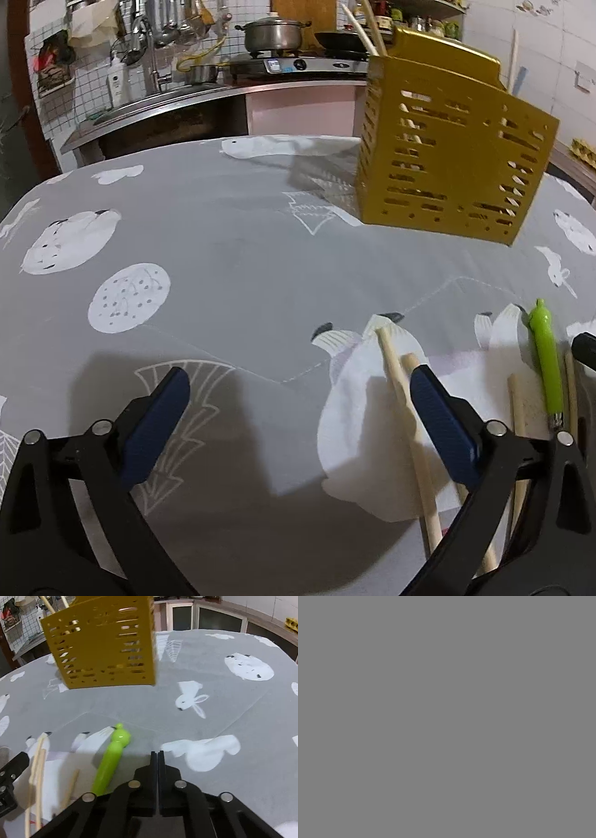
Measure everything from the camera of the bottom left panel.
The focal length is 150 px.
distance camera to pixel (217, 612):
92.3 centimetres
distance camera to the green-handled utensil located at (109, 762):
12.4 centimetres
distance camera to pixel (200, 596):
106.8 centimetres
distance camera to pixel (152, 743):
14.5 centimetres
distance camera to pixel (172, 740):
14.5 centimetres
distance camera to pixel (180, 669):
21.9 centimetres
